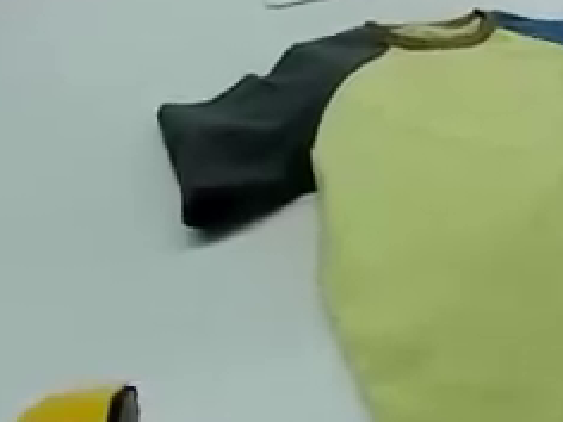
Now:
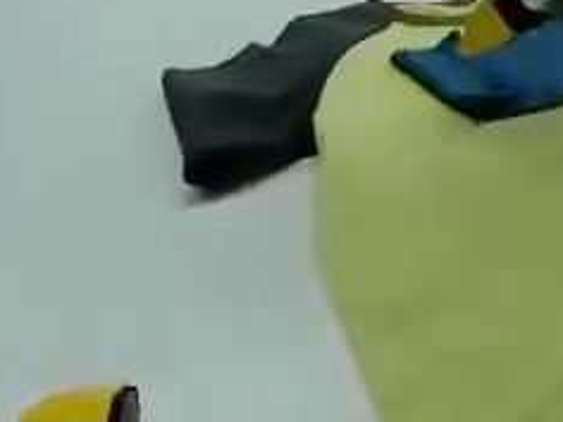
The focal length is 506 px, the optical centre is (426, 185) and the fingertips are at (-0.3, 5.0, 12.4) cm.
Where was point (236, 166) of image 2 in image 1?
[235, 206]
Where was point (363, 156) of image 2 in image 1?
[365, 188]
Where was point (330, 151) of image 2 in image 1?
[330, 186]
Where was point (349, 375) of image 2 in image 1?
[355, 414]
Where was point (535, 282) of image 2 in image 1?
[540, 315]
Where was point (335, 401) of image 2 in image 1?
out of view
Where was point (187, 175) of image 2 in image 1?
[185, 216]
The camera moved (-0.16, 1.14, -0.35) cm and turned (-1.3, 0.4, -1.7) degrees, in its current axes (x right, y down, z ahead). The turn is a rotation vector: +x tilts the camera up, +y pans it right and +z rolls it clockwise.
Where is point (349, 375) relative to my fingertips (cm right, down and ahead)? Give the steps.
Match in image 1: (355, 414)
Lens distortion: too large to triangulate
Depth ≈ 19.8 cm
Right of the camera ≈ -3.2 cm
Down from the camera ≈ 7.9 cm
From the fingertips = (right, down, depth) - fingertips = (-3.2, 7.9, 19.8) - (-0.3, 5.0, 12.4) = (-2.9, 2.9, 7.4) cm
If I closed now, would that point be between the fingertips? no
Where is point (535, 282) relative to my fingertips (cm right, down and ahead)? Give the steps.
Match in image 1: (540, 315)
Lens distortion: too large to triangulate
Depth ≈ 23.7 cm
Right of the camera ≈ 5.3 cm
Down from the camera ≈ 4.7 cm
From the fingertips = (right, down, depth) - fingertips = (5.3, 4.7, 23.7) - (-0.3, 5.0, 12.4) = (5.6, -0.3, 11.3) cm
If I closed now, would that point be between the fingertips? no
